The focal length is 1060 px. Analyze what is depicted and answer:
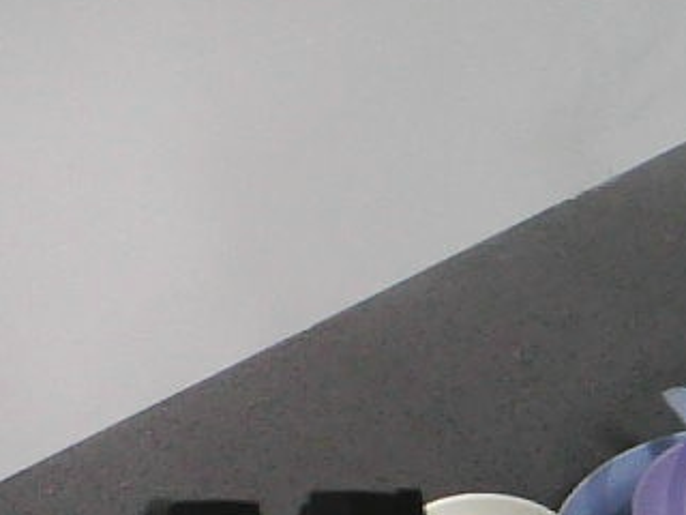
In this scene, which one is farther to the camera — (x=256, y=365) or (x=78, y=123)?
(x=256, y=365)

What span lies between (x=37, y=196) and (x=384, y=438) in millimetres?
281

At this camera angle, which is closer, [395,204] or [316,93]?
[316,93]

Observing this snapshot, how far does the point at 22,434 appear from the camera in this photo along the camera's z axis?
2.421 ft

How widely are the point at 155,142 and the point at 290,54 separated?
0.116m

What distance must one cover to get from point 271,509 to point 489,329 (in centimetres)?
23.2

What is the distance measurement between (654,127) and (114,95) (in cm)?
51.8

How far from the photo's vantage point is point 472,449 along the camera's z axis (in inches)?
27.04

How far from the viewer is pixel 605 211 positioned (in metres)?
0.924

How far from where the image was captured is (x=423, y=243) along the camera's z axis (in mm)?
880

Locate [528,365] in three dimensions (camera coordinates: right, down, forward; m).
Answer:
(0.130, 0.077, 0.753)

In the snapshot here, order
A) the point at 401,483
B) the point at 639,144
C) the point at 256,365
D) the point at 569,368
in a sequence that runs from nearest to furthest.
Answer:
the point at 401,483
the point at 569,368
the point at 256,365
the point at 639,144

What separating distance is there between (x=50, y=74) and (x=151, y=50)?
6.9 cm

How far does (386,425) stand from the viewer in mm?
720

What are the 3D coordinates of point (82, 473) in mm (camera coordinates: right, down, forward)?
(-183, 151, 728)

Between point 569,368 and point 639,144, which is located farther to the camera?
point 639,144

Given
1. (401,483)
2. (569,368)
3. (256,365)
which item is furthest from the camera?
(256,365)

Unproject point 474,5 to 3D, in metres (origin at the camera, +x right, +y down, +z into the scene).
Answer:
(0.100, -0.192, 0.824)

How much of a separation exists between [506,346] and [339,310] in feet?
0.481

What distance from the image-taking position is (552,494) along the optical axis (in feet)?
2.103

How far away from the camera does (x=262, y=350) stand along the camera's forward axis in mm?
822

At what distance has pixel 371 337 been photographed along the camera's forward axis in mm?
813

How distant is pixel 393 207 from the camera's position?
84.9cm
